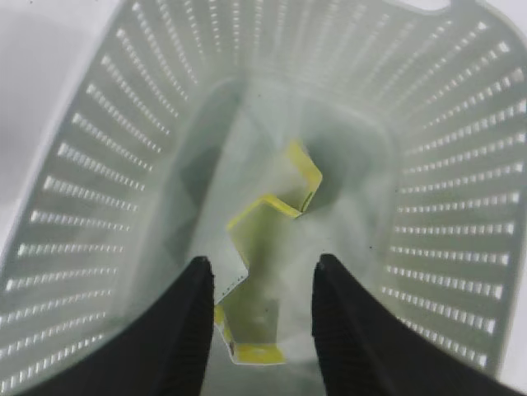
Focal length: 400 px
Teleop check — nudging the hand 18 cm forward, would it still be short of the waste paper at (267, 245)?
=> Nope
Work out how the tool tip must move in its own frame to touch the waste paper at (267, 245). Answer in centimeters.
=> 0.5 to the right, 4.6 down, 8.2 forward
